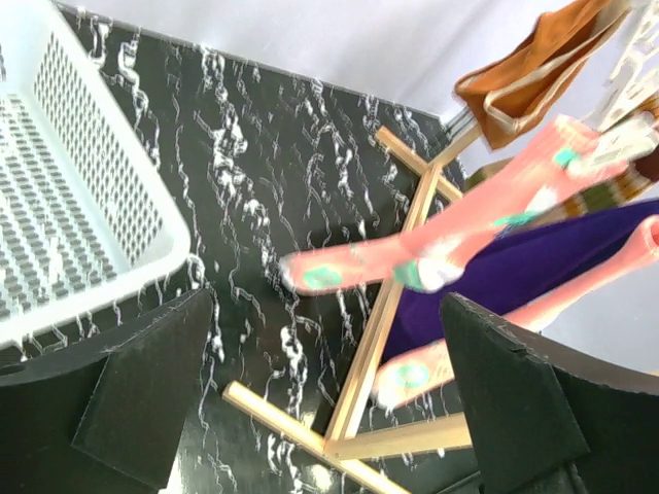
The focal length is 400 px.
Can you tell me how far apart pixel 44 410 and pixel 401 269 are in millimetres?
383

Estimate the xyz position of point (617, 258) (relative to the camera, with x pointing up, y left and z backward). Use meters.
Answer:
(-0.008, -0.278, -0.385)

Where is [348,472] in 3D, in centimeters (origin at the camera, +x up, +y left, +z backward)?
(-24.8, -2.0, -44.6)

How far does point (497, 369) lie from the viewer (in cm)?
10.2

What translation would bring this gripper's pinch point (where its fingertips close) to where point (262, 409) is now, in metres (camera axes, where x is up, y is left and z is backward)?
(-0.146, 0.070, -0.269)

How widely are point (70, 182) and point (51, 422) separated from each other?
1.494ft

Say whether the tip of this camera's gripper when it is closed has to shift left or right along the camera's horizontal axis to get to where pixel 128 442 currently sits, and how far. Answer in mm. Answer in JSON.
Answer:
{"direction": "left", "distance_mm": 43}

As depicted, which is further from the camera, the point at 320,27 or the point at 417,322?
the point at 320,27

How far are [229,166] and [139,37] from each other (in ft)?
0.825

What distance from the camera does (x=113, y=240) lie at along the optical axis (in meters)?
0.425

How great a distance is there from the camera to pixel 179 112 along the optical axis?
581 millimetres

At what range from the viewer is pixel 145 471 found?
9.8cm

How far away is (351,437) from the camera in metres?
0.410

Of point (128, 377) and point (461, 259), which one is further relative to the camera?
point (461, 259)

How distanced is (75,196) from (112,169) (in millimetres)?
68

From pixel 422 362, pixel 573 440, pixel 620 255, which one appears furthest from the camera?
pixel 422 362

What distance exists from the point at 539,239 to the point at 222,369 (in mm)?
383

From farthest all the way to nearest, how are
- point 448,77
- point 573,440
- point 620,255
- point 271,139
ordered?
1. point 448,77
2. point 271,139
3. point 620,255
4. point 573,440

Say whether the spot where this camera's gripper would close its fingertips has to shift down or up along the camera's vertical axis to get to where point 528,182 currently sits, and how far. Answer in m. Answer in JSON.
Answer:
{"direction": "up", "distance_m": 0.085}

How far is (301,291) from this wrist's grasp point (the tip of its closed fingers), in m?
0.399

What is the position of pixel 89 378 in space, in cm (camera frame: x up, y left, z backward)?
(-2.3, 4.5, -7.3)

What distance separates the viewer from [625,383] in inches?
2.73

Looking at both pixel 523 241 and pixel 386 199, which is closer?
pixel 523 241

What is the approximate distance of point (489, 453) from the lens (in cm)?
10.6

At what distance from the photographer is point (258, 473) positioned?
0.410 metres

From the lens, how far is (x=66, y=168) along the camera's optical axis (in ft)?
1.440

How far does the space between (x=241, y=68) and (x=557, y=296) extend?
0.610m
